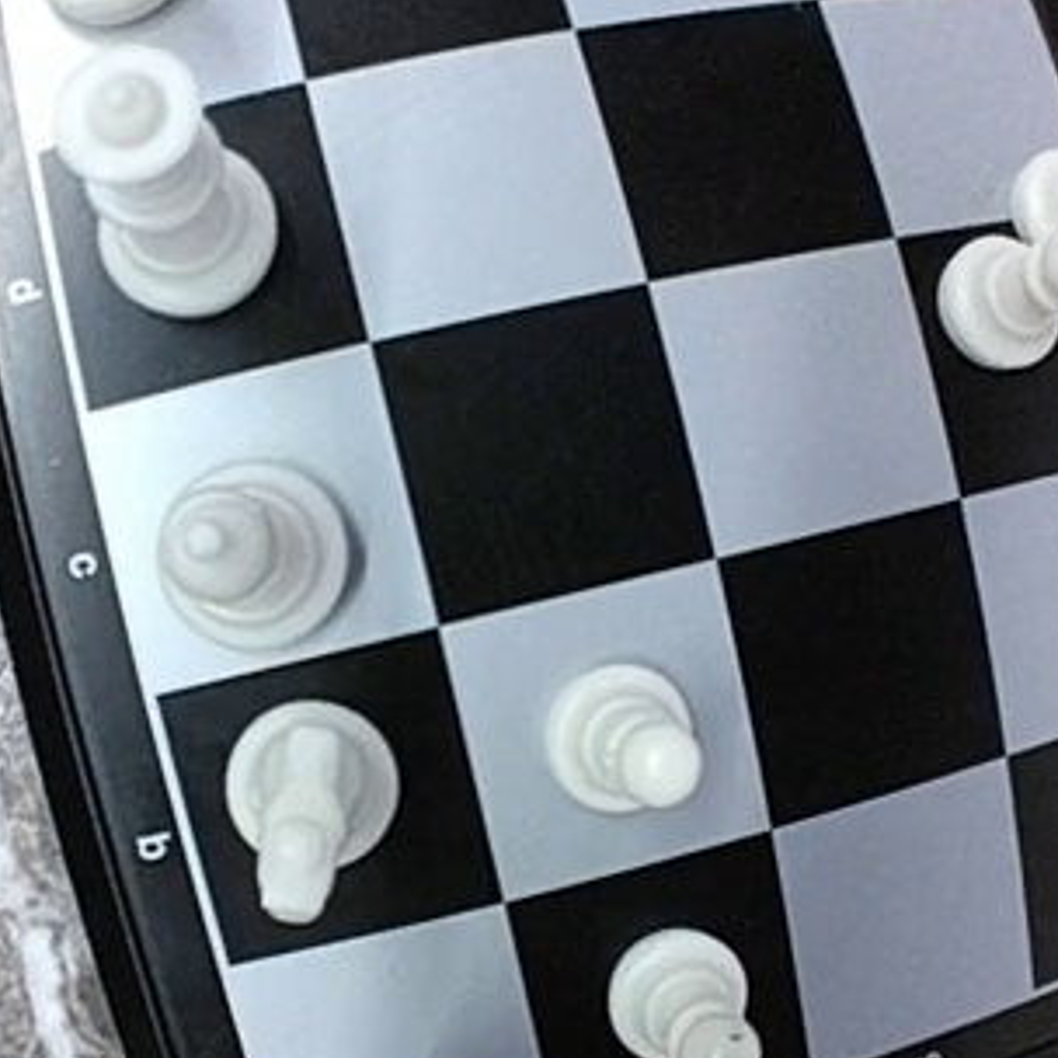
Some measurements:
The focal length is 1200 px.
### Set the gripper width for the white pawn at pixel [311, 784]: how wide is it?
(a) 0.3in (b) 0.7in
b

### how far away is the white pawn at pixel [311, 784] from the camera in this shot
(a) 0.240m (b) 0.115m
b

